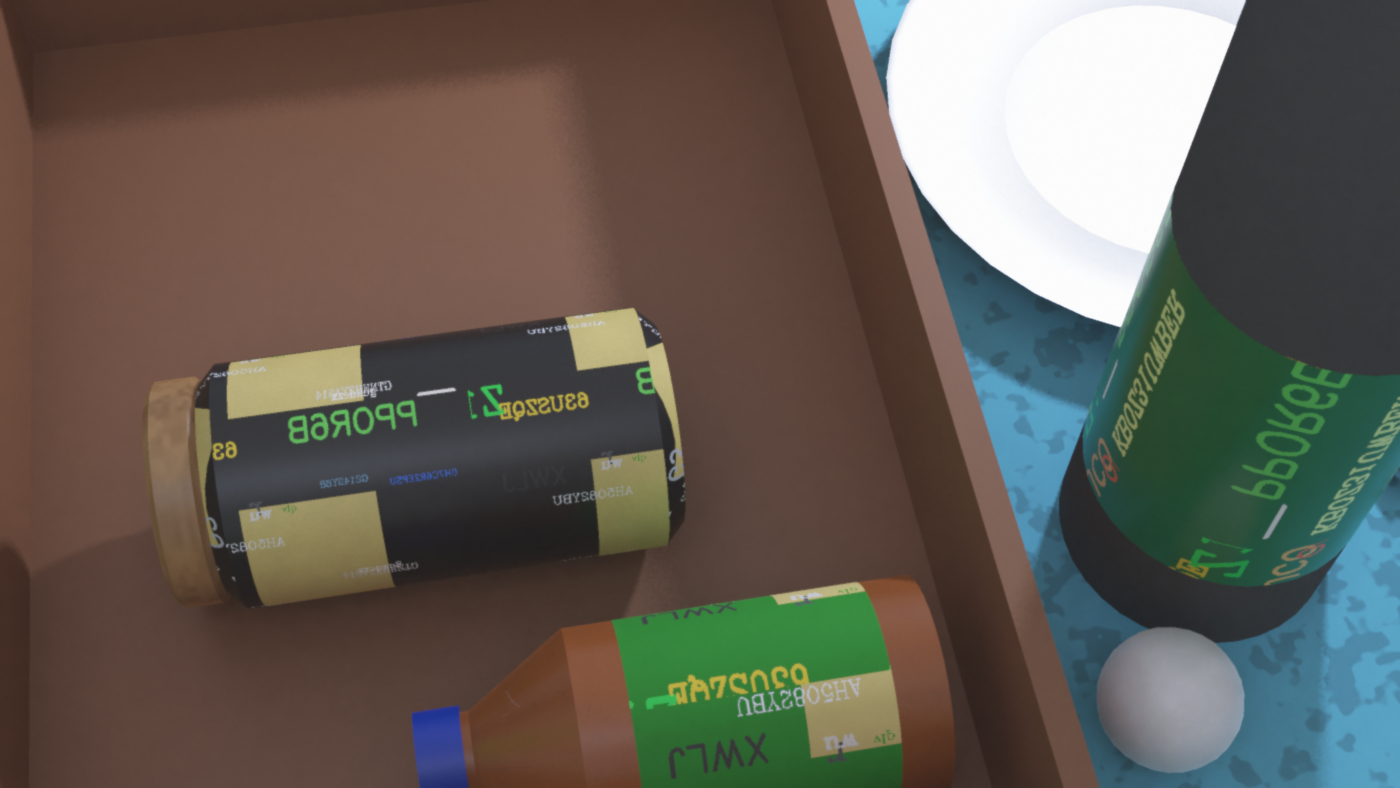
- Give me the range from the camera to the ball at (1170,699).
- 538 millimetres, roughly.
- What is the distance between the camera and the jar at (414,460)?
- Close to 537 millimetres.
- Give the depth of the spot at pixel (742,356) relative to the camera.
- 643 millimetres.
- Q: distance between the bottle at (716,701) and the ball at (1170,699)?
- Roughly 134 millimetres in a straight line.
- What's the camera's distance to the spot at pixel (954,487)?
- The depth is 556 millimetres.
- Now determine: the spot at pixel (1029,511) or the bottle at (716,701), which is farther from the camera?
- That's the spot at pixel (1029,511).
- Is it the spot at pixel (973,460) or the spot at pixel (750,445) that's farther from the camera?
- the spot at pixel (750,445)
